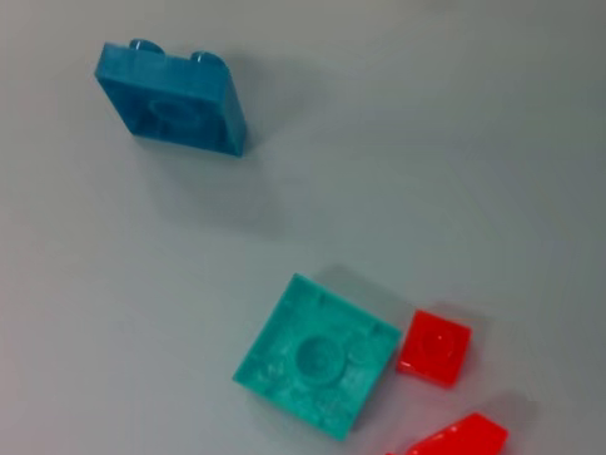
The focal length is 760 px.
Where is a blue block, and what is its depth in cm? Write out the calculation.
Pixel: (172, 99)
Opposite edges: (96, 78), (241, 108)
Span in pixels = √((241 − 96)² + (108 − 78)²) = 148 px
True span ≈ 3.6 cm
Depth = focal length × true span ÷ span in pixels = 760 × 3.6 ÷ 148 = 18.5 cm
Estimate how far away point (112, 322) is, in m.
0.205
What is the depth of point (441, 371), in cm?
19.5
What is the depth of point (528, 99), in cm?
21.9
